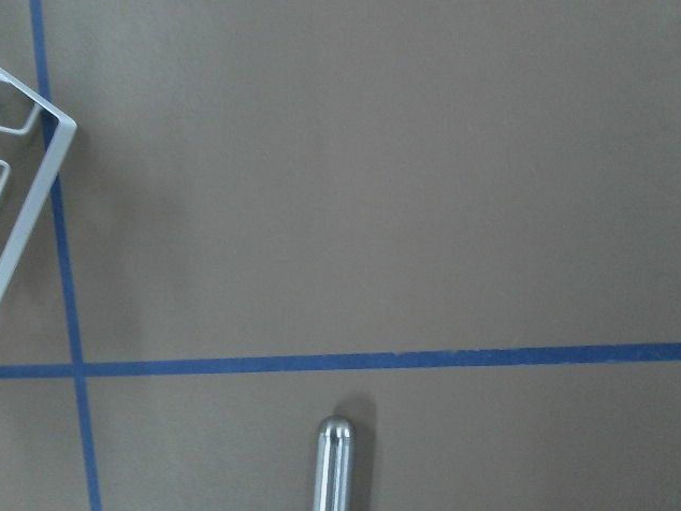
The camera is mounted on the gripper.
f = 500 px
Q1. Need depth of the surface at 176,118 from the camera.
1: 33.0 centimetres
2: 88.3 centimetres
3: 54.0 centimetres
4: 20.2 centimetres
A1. 1

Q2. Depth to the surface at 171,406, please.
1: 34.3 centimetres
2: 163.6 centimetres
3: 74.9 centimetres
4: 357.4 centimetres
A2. 1

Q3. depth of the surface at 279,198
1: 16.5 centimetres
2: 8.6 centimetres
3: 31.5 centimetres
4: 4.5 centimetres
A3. 3

